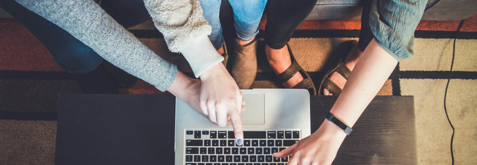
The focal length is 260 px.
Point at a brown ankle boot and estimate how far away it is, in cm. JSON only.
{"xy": [244, 64], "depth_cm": 85.1}
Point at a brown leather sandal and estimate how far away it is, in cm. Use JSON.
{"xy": [337, 69], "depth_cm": 89.2}
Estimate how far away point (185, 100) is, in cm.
53.1
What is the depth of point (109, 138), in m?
0.542
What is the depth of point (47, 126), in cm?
93.8
